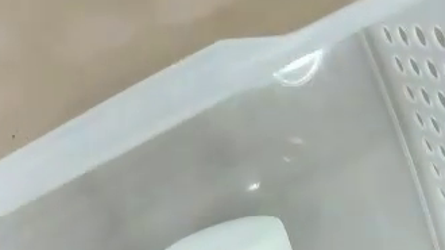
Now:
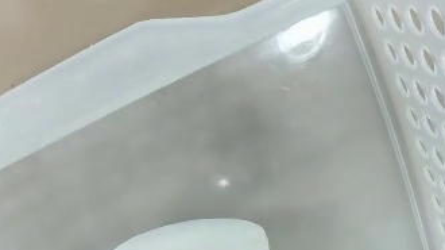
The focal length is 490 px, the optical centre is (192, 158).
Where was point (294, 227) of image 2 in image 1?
[319, 224]
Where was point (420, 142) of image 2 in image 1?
[425, 142]
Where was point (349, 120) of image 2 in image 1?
[364, 127]
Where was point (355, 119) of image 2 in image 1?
[369, 125]
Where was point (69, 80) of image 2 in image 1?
[162, 89]
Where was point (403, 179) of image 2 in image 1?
[412, 176]
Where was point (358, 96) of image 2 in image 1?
[370, 105]
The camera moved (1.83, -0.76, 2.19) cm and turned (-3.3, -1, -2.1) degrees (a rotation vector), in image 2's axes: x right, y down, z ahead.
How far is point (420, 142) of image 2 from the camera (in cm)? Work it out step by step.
Match in image 1: (425, 142)
Lens distortion: too large to triangulate
Estimated depth ≈ 15.8 cm
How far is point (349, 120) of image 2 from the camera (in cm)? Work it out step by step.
Match in image 1: (364, 127)
Lens distortion: too large to triangulate
Estimated depth ≈ 16.6 cm
